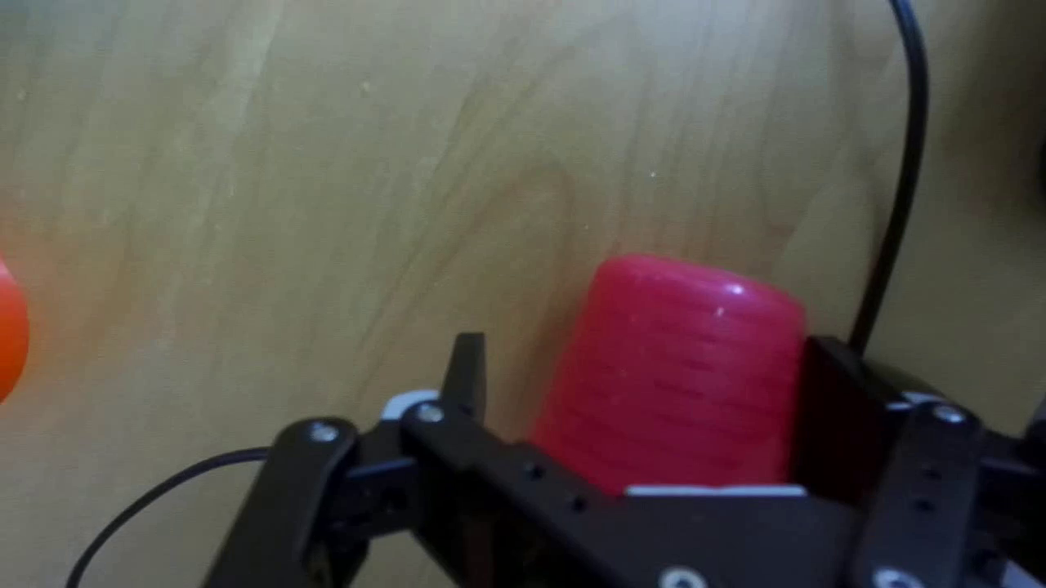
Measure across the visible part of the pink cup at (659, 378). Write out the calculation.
Actual size: about 6.3 cm
Edges: (556, 366), (797, 394)
Apparent size = sqrt((797 - 556)^2 + (394 - 366)^2) = 243 px
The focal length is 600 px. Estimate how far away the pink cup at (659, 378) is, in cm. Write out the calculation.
Depth = focal length * actual size / apparent size = 600 * 6.3 / 243 = 15.6 cm
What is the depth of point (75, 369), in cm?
20.5
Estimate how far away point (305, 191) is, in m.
0.19
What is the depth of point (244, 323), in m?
0.20
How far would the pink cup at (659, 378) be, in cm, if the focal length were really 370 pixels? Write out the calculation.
Depth = focal length * actual size / apparent size = 370 * 6.3 / 243 = 9.6 cm
